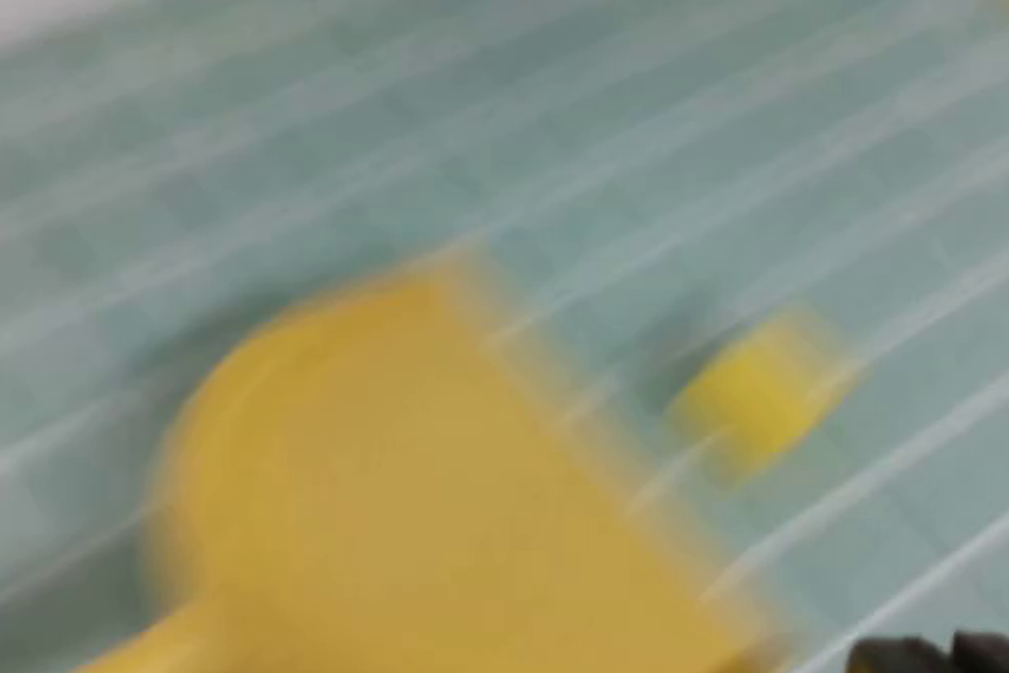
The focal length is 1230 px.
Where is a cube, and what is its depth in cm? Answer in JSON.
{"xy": [757, 390], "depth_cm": 40.9}
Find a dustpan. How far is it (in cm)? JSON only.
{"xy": [429, 549], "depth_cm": 40.6}
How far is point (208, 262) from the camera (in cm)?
44.5
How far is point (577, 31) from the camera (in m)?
0.52
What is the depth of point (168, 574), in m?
0.39
